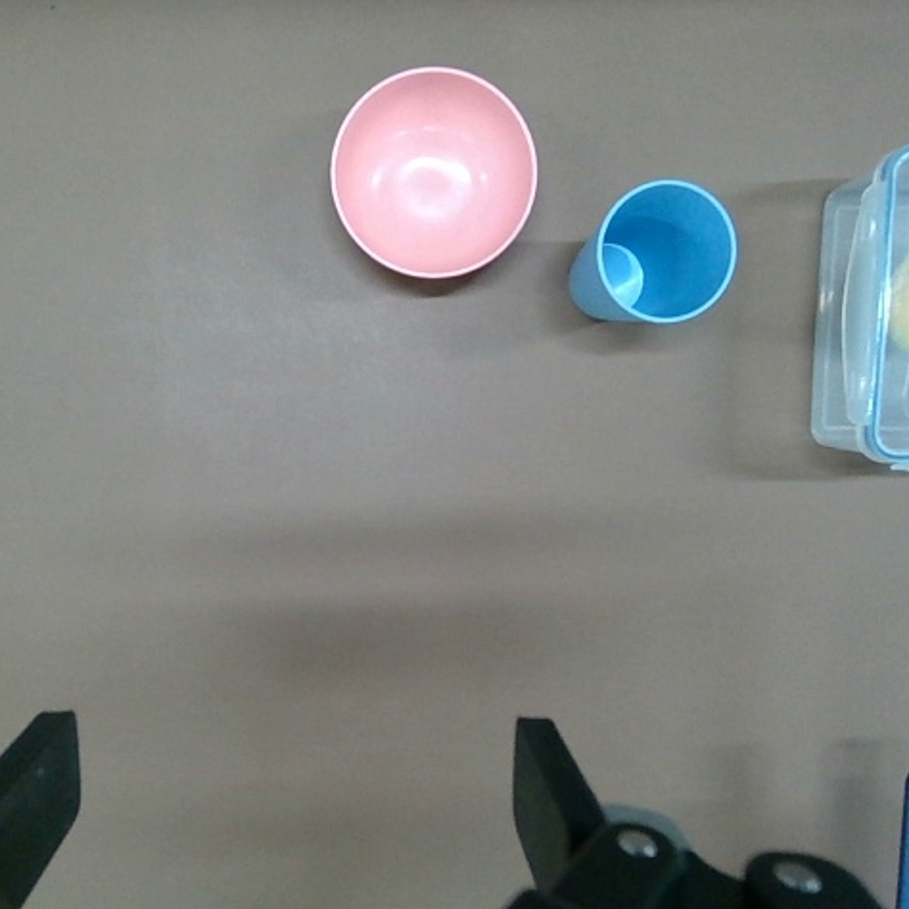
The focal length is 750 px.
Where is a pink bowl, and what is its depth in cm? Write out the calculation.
Location: (434, 167)
Edges: (433, 68), (433, 277)
Size in the image = 277 - 68 = 209 px
Actual size ~ 13.3 cm
Depth = focal length * actual size / size in the image = 750 * 13.3 / 209 = 47.7 cm
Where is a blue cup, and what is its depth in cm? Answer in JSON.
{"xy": [656, 263], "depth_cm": 51.3}
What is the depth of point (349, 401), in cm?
54.5
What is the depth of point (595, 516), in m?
0.55
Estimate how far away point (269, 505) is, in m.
0.55
